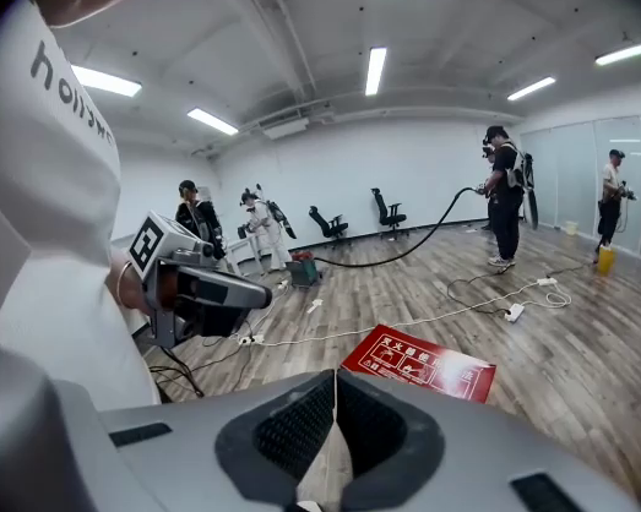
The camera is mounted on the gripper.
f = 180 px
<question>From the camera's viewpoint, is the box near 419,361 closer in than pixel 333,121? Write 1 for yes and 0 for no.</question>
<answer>1</answer>
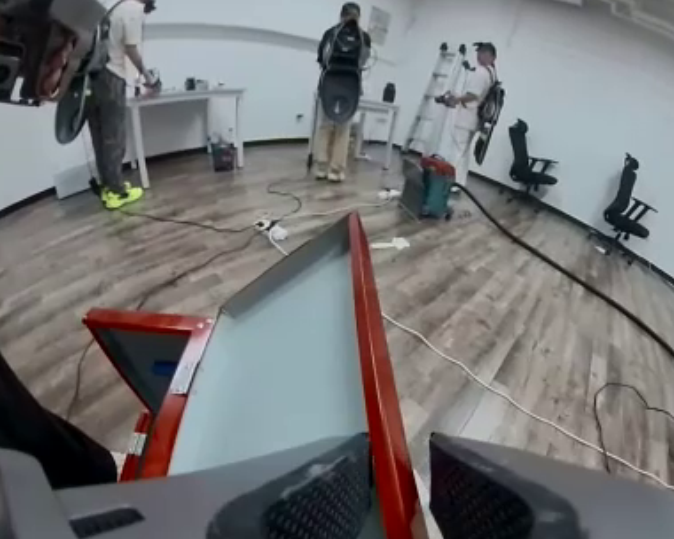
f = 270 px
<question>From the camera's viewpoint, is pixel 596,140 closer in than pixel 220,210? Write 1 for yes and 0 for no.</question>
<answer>0</answer>
